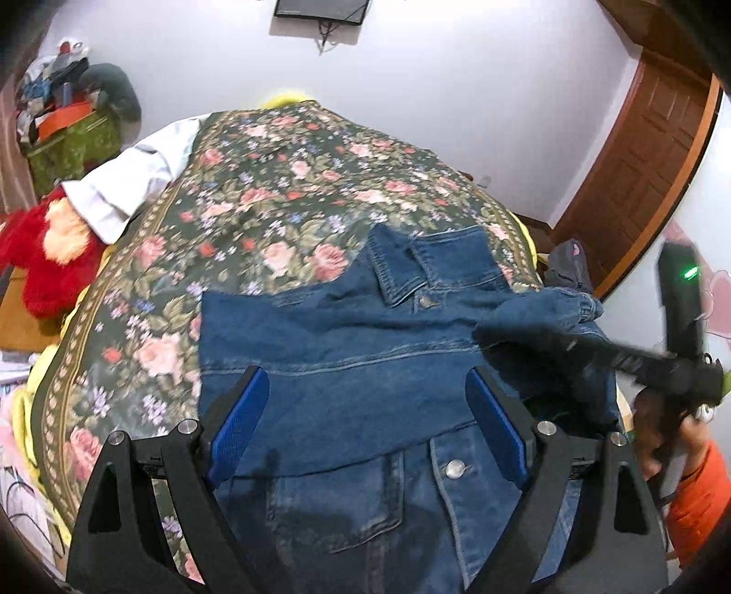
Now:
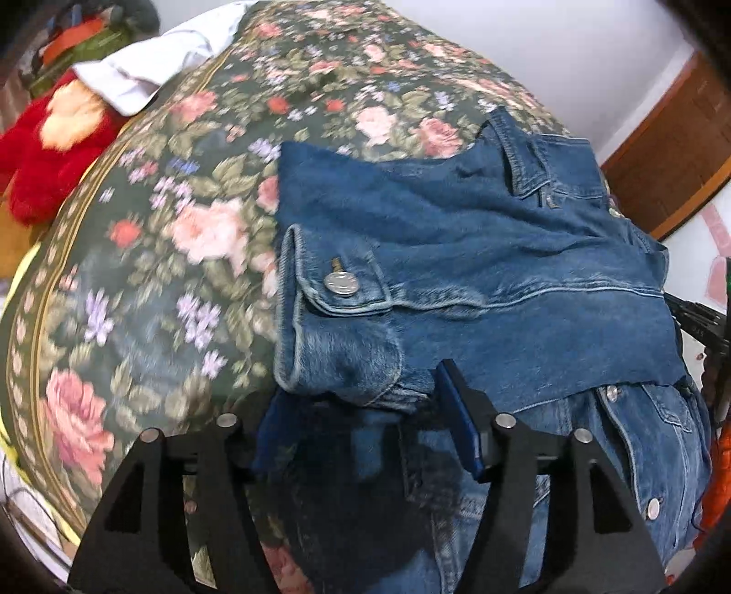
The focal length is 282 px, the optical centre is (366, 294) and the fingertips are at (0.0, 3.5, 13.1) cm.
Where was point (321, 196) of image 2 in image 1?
[222, 333]
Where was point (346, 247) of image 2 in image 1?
[238, 368]
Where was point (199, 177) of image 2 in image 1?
[154, 315]
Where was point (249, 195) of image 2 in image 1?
[184, 330]
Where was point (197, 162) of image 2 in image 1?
[153, 303]
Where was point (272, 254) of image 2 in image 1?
[198, 370]
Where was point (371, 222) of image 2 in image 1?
[255, 349]
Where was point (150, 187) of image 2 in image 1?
[125, 323]
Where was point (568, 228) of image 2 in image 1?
[435, 326]
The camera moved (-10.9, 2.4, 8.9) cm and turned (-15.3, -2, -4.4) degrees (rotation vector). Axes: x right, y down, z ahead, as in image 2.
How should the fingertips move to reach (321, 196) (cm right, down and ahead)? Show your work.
In image 1: (222, 333)
Lens distortion: too large to triangulate
Estimated depth ≈ 17.7 cm
Right of the camera ≈ -3.0 cm
Down from the camera ≈ -6.5 cm
From the fingertips = (right, down, depth) − fingertips = (-3.0, -6.5, 17.7) − (0.0, 3.5, 13.1) = (-3.0, -10.0, 4.6) cm
Between the fingers? no
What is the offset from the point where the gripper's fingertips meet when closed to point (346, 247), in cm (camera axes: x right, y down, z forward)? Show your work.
In image 1: (238, 368)
Lens distortion: too large to triangulate
Estimated depth ≈ 16.4 cm
Right of the camera = (x − centre x) × depth / focal length = (346 − 366) × 16.4 / 282 = -1.2 cm
Down from the camera = (y − centre y) × depth / focal length = (247 − 294) × 16.4 / 282 = -2.7 cm
From the fingertips = (right, down, depth) − fingertips = (-1.2, -2.7, 16.4) − (0.0, 3.5, 13.1) = (-1.2, -6.2, 3.3) cm
Between the fingers? no
